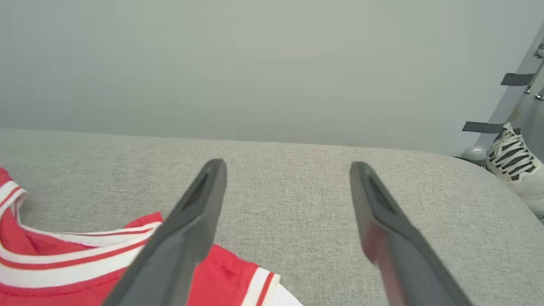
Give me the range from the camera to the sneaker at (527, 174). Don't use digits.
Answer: Sixty-one centimetres
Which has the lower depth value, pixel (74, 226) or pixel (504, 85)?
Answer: Pixel (74, 226)
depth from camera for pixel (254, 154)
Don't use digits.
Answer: Thirty-four centimetres
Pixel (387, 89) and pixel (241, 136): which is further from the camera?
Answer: Pixel (241, 136)
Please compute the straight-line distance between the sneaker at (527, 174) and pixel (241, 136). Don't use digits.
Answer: Fifty-seven centimetres
